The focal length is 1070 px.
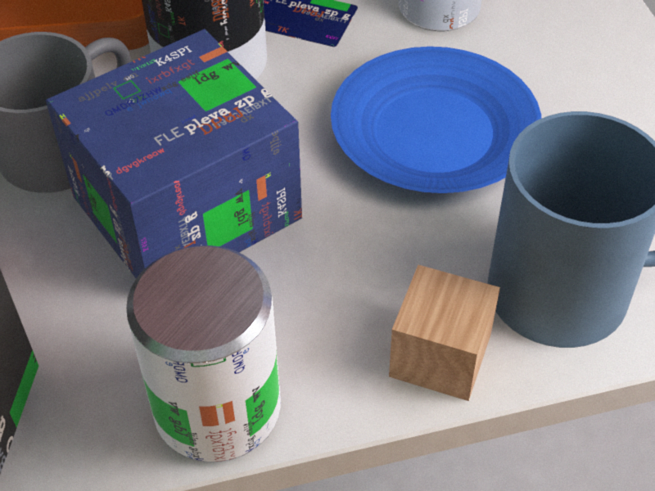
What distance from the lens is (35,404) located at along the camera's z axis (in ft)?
2.06

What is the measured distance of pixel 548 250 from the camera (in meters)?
0.59

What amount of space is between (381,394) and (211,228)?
14.7 centimetres

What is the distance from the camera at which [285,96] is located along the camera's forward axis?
0.80m

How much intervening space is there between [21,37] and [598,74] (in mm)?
422

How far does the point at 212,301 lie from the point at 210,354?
0.101 feet

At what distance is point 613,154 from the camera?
24.88 inches

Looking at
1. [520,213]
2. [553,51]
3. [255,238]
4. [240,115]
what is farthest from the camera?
[553,51]

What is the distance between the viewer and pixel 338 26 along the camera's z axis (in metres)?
0.84

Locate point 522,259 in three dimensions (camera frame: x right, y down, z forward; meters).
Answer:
(0.112, 0.008, 0.610)

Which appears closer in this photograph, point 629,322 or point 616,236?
point 616,236

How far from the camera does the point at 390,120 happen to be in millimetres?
772

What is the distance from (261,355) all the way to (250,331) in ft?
0.08

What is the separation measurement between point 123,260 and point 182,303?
167 millimetres

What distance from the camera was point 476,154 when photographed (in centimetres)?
75.0

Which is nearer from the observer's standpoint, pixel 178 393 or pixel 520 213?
pixel 178 393

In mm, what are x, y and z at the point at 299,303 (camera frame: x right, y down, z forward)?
(-18, 36, 674)

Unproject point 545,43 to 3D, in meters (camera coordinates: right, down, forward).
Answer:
(0.170, -0.157, 0.831)

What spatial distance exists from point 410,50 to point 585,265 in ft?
0.90

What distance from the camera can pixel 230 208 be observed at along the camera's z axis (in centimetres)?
66.3

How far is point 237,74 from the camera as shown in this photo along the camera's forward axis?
675 millimetres

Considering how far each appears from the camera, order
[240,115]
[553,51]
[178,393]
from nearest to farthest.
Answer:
1. [178,393]
2. [240,115]
3. [553,51]

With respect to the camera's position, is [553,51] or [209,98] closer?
[209,98]
